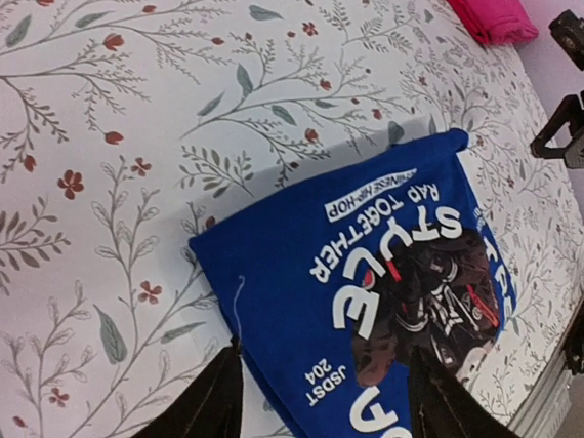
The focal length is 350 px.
> If the bare floral table cover at (180, 83) were pushed a little toward the left edge of the frame, would it get farther from the centre?
yes
> Suppose a fan blew on the bare floral table cover at (180, 83) from the side that faces away from the centre of the picture. Which way would it get pushed, left or right?
right
